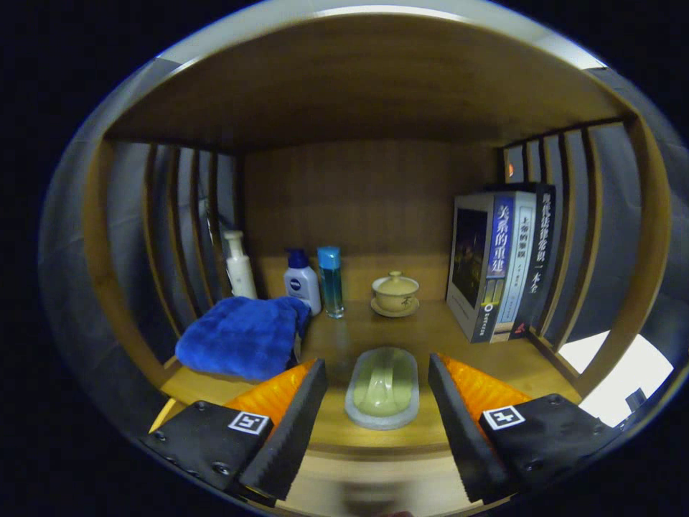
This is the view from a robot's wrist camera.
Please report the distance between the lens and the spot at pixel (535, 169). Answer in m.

0.262 m

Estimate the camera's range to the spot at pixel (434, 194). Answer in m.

0.419 m

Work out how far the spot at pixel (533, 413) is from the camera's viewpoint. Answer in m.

0.045 m

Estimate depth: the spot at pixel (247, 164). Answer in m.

0.451 m

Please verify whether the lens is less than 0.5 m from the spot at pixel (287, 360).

yes

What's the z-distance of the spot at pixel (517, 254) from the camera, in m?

0.251 m

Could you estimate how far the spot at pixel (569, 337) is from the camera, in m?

0.188 m

